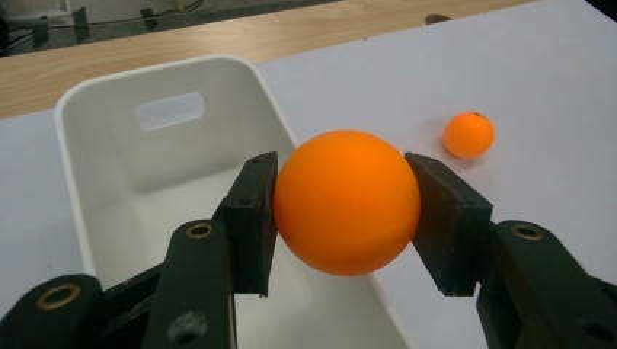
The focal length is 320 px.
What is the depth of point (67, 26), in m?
1.30
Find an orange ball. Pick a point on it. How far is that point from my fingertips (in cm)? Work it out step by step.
Where the fingertips would meet: at (336, 180), depth ≈ 11.2 cm
Orange ball: at (470, 131), depth ≈ 26.2 cm
Ahead = object depth − fingertip depth = 26.2 − 11.2 = 15.0 cm
Right of the fingertips ≈ 12.5 cm
Down from the fingertips ≈ -3.8 cm
Straight-line distance = √(ahead² + right² + down²) = √(15.0² + 12.5² + (-3.8)²) = 19.9 cm
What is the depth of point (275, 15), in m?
0.39
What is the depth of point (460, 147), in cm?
26.9
